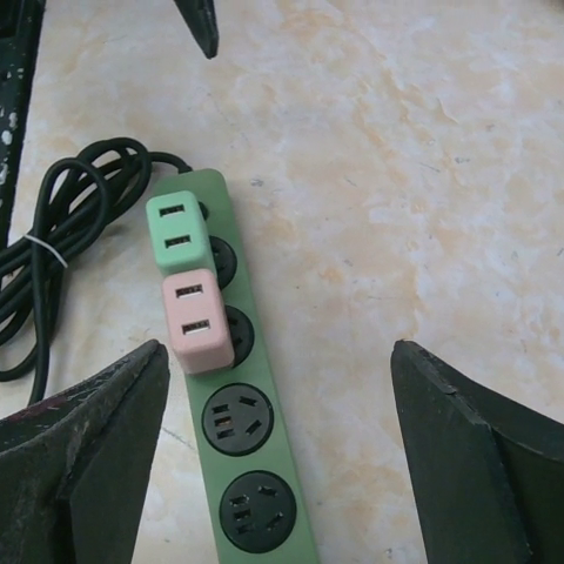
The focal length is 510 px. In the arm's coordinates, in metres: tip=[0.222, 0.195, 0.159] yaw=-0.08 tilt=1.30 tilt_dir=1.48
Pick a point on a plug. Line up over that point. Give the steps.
Plug: at (201, 343)
Going straight down, the gripper lands at: (277, 423)
Gap right in the image ≈ -0.035 m
Gap up in the image ≈ 0.026 m
Image right, in the arm's axes = (cos(yaw), sin(yaw)) = (cos(-0.08), sin(-0.08)) = (0.997, -0.080)
Image up, in the arm's axes = (-sin(yaw), cos(yaw)) = (0.080, 0.997)
Move = gap right · image right + gap up · image up = -0.035 · (0.997, -0.080) + 0.026 · (0.080, 0.997) = (-0.033, 0.029) m
New position = tip + move = (0.222, 0.195) + (-0.033, 0.029) = (0.189, 0.224) m
Distance to move = √((-0.033)² + 0.029²) = 0.044 m
Lined up before the move (within 0.02 m)? 0.044 ≥ 0.02, so no
